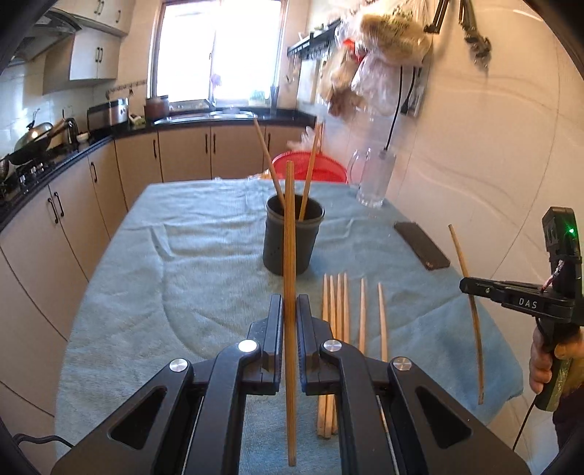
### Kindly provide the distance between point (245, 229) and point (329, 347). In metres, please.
0.358 metres

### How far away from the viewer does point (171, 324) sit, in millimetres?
235 millimetres

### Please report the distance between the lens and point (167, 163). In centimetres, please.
128.9 centimetres

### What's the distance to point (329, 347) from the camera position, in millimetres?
76 millimetres

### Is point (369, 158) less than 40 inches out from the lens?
Yes

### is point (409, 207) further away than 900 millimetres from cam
No

